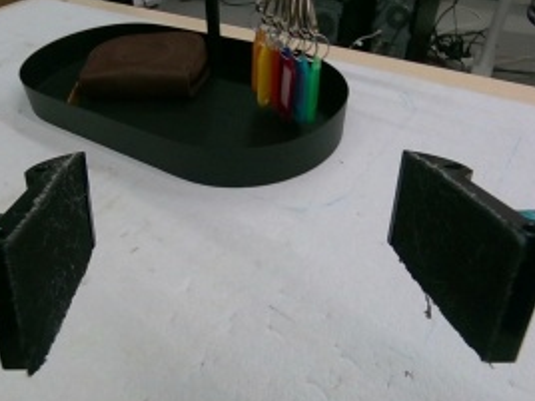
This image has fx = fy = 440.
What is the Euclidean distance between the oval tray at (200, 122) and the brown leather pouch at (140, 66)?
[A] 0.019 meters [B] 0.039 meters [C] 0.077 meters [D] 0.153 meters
C
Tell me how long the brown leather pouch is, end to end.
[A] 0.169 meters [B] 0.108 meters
B
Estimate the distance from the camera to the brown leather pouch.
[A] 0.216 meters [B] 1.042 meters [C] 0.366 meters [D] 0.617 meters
C
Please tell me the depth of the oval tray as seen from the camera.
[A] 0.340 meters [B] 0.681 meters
A
